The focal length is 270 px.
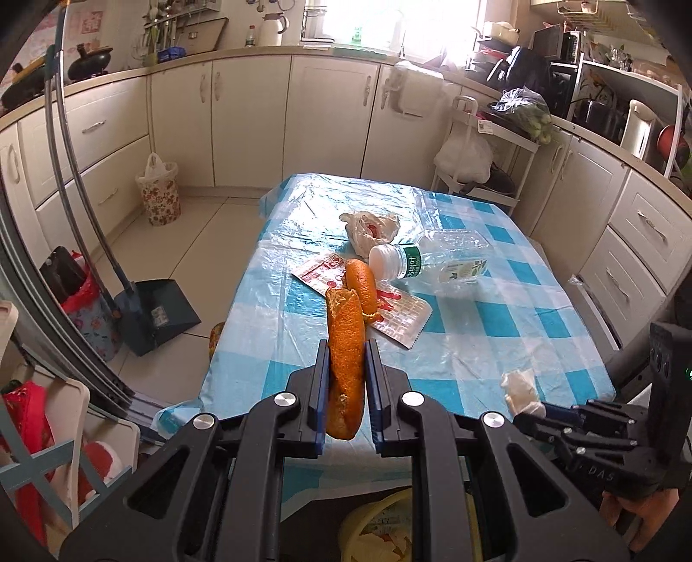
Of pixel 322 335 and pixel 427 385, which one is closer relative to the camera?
pixel 427 385

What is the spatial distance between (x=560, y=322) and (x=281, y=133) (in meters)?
1.20

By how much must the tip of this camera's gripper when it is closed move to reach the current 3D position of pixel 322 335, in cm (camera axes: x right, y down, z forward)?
(-1.9, 1.4, 10.6)

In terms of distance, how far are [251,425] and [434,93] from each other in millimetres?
1124

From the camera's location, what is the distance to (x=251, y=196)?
1.26 m

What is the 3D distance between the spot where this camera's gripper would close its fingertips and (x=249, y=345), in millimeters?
118

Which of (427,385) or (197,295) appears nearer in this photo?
(427,385)

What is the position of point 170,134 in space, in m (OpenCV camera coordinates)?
(-0.869, -0.735, 0.976)

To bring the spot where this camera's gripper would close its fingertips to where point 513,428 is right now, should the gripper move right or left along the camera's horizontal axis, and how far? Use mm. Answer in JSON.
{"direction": "right", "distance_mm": 51}

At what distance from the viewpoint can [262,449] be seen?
2.15 inches

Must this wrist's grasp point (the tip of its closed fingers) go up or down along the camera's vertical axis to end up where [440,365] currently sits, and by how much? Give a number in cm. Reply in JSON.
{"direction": "down", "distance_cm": 4.4}

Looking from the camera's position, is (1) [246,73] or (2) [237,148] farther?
(2) [237,148]

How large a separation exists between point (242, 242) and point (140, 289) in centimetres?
45.8

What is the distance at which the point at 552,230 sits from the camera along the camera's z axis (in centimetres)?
80.9

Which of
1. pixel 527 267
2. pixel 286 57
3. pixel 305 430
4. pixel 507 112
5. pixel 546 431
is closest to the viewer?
pixel 305 430

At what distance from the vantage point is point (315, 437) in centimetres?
6.6

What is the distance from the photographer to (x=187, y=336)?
26.36 inches

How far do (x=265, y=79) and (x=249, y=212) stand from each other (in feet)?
2.08

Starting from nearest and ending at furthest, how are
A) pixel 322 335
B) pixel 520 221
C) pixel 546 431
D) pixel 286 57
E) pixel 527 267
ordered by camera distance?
pixel 546 431, pixel 322 335, pixel 527 267, pixel 286 57, pixel 520 221

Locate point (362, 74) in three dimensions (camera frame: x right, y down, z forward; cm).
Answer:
(7.6, -85.0, 85.5)

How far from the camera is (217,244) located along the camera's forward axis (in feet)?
3.25

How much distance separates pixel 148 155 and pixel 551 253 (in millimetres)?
1917

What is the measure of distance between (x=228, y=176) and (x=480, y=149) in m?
1.16

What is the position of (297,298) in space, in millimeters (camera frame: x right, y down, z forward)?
(-47, 18, 265)

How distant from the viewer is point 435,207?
0.48 m

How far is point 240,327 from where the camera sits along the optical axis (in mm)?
227

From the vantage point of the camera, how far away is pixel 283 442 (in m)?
0.06
